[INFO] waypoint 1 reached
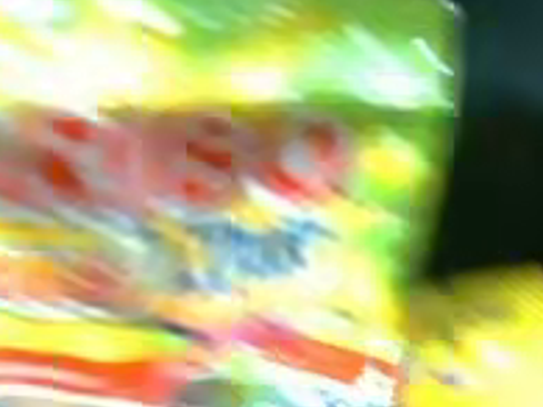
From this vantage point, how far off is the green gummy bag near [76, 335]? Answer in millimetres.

174mm

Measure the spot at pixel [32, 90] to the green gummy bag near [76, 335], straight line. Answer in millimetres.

46mm

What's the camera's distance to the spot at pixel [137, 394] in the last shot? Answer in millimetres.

175mm

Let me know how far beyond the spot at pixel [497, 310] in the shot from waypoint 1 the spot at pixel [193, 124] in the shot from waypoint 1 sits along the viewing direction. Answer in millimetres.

29mm

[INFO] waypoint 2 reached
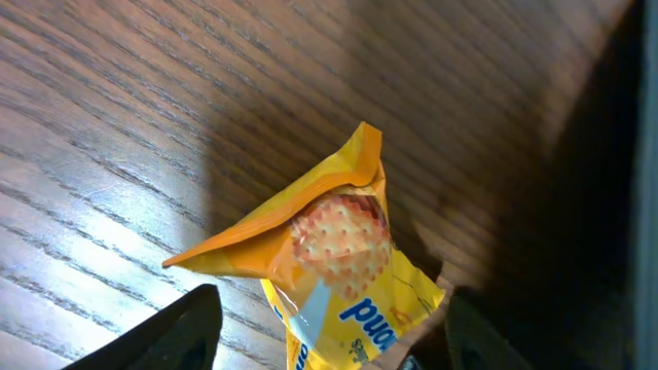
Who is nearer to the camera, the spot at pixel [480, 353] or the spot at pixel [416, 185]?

The spot at pixel [480, 353]

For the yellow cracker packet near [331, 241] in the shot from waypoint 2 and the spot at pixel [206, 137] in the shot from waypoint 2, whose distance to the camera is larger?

The spot at pixel [206, 137] in the shot from waypoint 2

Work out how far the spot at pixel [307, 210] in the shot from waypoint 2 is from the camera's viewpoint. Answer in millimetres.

83mm

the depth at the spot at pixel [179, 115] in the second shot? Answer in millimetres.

98mm

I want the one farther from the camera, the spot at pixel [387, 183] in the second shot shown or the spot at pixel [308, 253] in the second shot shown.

The spot at pixel [387, 183] in the second shot shown

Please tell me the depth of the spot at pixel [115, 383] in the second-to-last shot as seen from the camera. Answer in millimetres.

174mm

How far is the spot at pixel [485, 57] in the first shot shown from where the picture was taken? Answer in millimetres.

205mm

